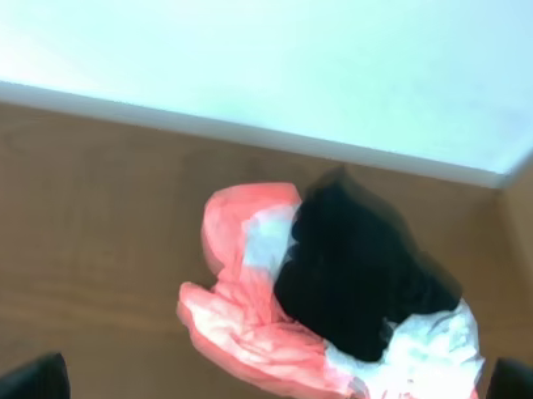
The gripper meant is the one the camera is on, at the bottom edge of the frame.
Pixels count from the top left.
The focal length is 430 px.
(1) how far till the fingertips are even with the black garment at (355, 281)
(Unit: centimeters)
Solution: 34.6
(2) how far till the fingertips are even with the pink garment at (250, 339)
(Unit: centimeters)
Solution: 31.7
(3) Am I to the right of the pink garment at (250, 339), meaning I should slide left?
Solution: Yes
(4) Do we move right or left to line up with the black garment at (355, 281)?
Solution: right
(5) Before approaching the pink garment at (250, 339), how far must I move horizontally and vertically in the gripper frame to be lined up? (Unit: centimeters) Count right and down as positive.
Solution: -3.3, 23.9
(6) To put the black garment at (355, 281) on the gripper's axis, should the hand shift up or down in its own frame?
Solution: down
